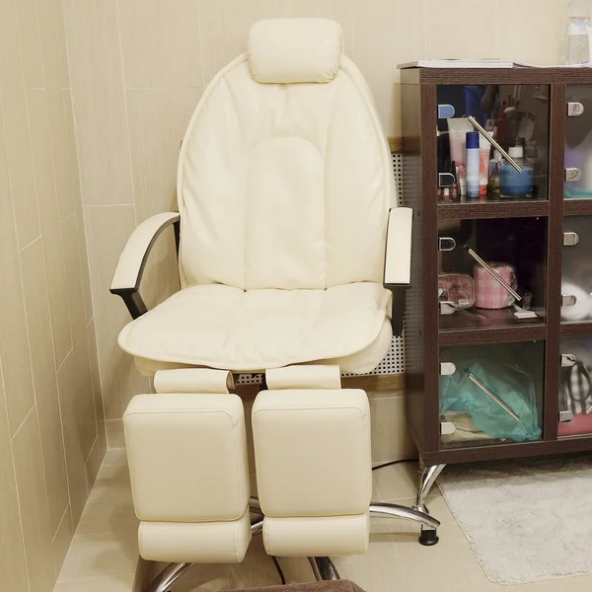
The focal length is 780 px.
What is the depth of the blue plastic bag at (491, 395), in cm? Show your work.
Endpoints: (439, 400), (536, 400)
Real size ≈ 26.5 cm
Apparent size = 536 − 439 = 97 px
Distance from the camera = focal length × real size ÷ apparent size = 780 × 26.5 ÷ 97 = 213.1 cm
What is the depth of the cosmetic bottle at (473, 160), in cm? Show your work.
Endpoints: (472, 131), (472, 198)
Real size ≈ 17.3 cm
Apparent size = 198 − 131 = 67 px
Distance from the camera = focal length × real size ÷ apparent size = 780 × 17.3 ÷ 67 = 201.4 cm
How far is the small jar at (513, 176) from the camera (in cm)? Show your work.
Endpoints: (516, 145), (516, 198)
Real size ≈ 13.8 cm
Apparent size = 198 − 145 = 53 px
Distance from the camera = focal length × real size ÷ apparent size = 780 × 13.8 ÷ 53 = 203.1 cm
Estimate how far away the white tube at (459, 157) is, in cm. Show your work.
Endpoints: (455, 117), (462, 197)
Real size ≈ 20.8 cm
Apparent size = √((462 − 455)² + (197 − 117)²) = 80 px
Distance from the camera = focal length × real size ÷ apparent size = 780 × 20.8 ÷ 80 = 202.8 cm
